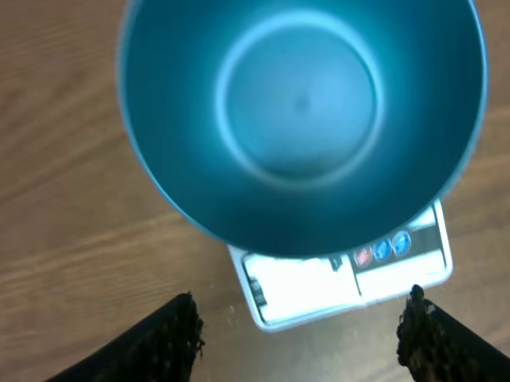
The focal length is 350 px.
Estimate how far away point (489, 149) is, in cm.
26.5
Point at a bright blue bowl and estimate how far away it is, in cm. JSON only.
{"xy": [304, 106], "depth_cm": 22.6}
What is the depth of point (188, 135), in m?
0.20
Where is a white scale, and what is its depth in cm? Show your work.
Position in the image: (300, 291)
Endpoints: (243, 291), (448, 245)
Apparent size = sqrt((448 - 243)**2 + (291 - 245)**2) = 210 px
Actual size ~ 15.2 cm
Distance from the camera = focal length * actual size / apparent size = 350 * 15.2 / 210 = 25.3 cm
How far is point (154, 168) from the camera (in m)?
0.16
